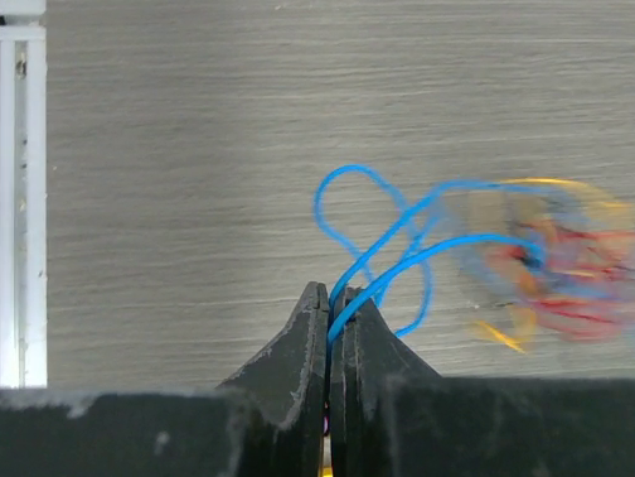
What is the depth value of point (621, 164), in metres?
0.373 metres.
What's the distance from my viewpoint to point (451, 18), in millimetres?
375 millimetres.
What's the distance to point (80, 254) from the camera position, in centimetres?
36.0 centimetres.
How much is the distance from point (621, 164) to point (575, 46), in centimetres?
9.1 centimetres.
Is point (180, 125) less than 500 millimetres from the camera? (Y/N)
Y.
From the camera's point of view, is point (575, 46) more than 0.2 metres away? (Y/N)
Y.
